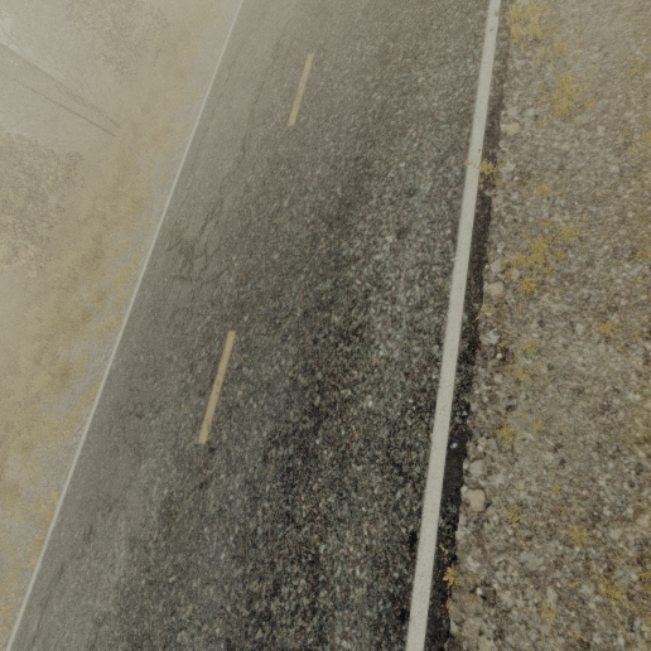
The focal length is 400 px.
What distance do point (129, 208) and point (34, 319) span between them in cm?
417

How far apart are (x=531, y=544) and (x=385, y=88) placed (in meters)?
6.65

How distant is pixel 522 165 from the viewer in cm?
494

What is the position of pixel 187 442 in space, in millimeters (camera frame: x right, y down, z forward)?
(-2120, 1792, 6553)

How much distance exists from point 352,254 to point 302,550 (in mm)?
3846

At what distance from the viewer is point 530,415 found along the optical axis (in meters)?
4.11

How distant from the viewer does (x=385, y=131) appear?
243 inches

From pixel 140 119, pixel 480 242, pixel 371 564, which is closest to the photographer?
pixel 371 564

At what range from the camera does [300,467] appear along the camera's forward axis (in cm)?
525

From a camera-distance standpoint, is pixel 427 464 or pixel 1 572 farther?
pixel 1 572

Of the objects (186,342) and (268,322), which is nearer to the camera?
(268,322)

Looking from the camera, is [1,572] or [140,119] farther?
[140,119]

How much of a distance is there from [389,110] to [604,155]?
10.8 feet

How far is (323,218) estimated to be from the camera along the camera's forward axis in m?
6.34

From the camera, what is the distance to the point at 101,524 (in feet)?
23.6

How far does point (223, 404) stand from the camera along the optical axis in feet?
20.8

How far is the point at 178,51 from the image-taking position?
12.3 m

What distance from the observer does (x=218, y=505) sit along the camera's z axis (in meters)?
5.81

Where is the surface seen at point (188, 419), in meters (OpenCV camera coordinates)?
(-2.16, 1.48, 6.70)

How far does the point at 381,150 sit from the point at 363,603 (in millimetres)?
5918

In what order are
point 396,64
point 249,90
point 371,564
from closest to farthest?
point 371,564 → point 396,64 → point 249,90

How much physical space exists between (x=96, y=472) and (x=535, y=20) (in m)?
10.2

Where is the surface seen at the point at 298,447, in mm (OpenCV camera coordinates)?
(-331, 1561, 5361)
